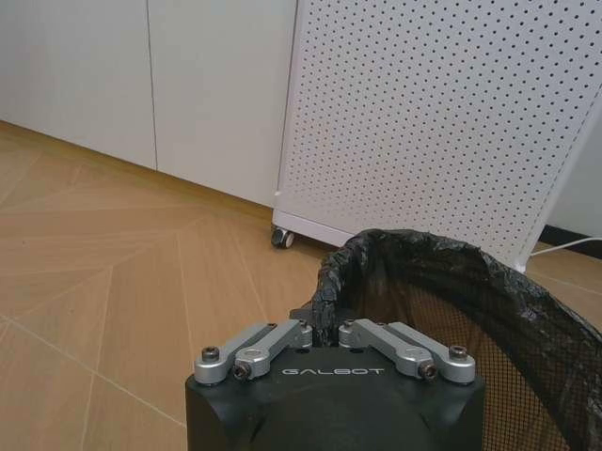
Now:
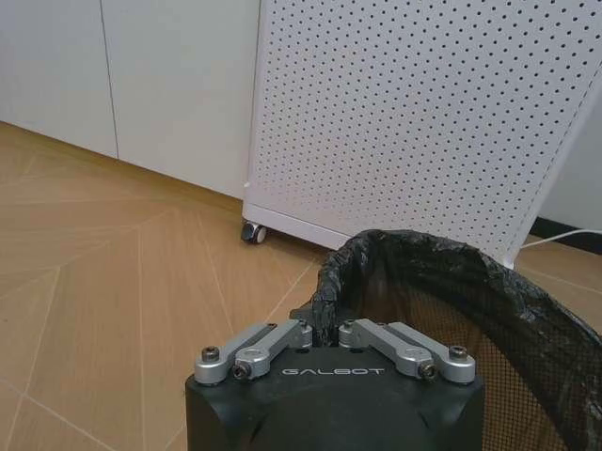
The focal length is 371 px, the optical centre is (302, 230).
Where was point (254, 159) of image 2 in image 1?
[285, 171]
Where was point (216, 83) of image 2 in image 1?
[251, 102]
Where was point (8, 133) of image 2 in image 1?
[54, 147]
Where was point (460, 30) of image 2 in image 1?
[474, 58]
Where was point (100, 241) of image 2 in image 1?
[145, 245]
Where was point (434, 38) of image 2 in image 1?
[450, 65]
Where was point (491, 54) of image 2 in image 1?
[502, 79]
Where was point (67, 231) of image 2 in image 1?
[115, 235]
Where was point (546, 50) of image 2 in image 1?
[551, 76]
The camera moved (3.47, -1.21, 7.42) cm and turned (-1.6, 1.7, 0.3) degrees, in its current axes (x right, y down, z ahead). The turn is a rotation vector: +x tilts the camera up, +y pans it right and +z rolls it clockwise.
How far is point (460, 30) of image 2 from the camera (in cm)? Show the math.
In image 1: (474, 58)
Lens distortion: small
Without the rotation = (474, 58) rotated by (1.6, -1.7, -0.3) degrees = (462, 47)
Shift in y = 47 - 30 = 17 px
Pixels from centre = 47 - 230 = -183 px
Depth = (focal length · move down - pixels from centre · move ahead) / shift = (371 · (-1.21) - (-183) · 7.42) / 17 = (-448.91 - (-1357.86)) / 17 = 908.95 / 17 = 53.5 cm
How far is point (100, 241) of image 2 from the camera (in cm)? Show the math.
In image 1: (145, 245)
Lens distortion: small
Without the rotation = (145, 245) rotated by (1.6, -1.7, -0.3) degrees = (132, 236)
Shift in x = 132 - 100 = 32 px
Pixels from centre = 132 - 302 = -170 px
Depth = (focal length · move right - pixels from centre · move ahead) / shift = (371 · 3.47 - (-170) · 7.42) / 32 = (1287.37 - (-1261.4)) / 32 = 2548.77 / 32 = 79.6 cm
